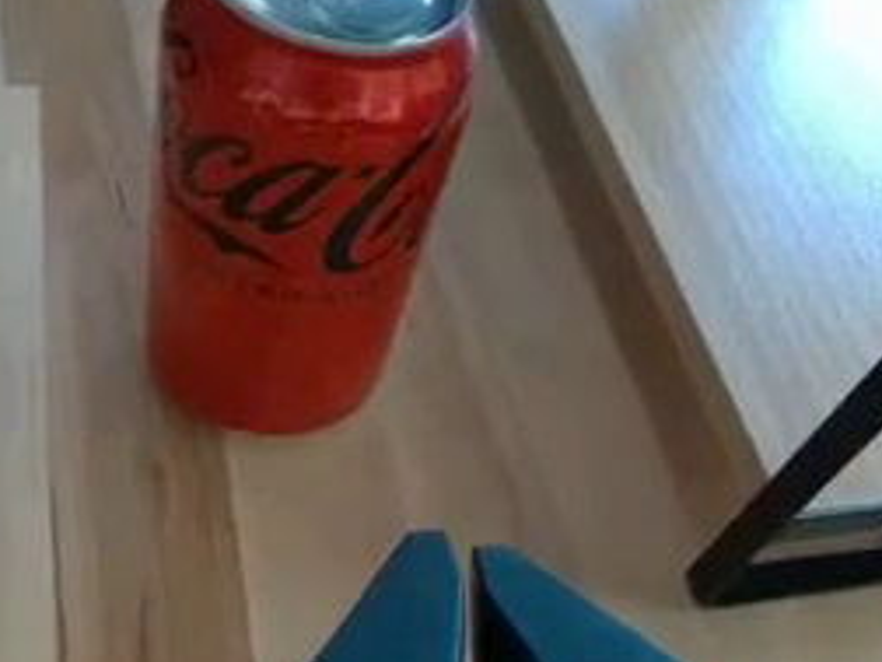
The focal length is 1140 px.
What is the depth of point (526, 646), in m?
0.08
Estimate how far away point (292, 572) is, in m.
0.28
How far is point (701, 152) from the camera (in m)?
0.34
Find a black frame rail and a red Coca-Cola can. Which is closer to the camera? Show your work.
Black frame rail: at (775, 558), depth ≈ 28.6 cm
Red Coca-Cola can: at (316, 54), depth ≈ 21.0 cm
Comparison: 21.0 < 28.6
Closer: red Coca-Cola can
